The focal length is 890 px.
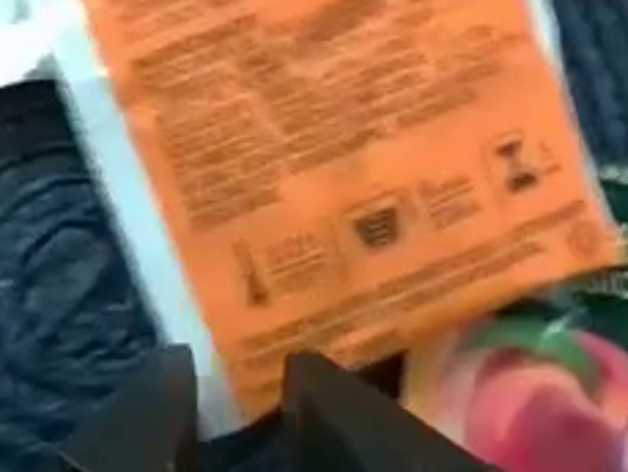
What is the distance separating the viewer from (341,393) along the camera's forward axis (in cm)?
9.2

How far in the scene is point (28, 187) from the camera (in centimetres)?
10.8

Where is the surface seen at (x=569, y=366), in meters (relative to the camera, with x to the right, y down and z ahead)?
(0.033, 0.017, 0.125)

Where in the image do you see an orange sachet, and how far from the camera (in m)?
(346, 100), 0.112 m

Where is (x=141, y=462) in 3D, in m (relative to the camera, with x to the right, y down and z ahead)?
(-0.014, 0.019, 0.072)

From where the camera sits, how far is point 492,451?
12.0 cm

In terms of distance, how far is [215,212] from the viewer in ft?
0.355

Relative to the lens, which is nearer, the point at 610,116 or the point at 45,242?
the point at 45,242

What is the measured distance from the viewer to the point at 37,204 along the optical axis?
0.109 metres

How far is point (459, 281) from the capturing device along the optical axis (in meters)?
0.116

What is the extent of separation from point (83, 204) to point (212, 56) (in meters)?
0.025

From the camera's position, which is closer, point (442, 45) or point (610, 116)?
point (442, 45)

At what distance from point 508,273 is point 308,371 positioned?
3.4cm

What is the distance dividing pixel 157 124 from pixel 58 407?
3.7 cm

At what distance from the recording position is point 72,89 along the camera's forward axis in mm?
104

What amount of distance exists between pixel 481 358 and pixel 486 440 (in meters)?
0.011

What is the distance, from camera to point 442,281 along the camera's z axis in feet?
0.380
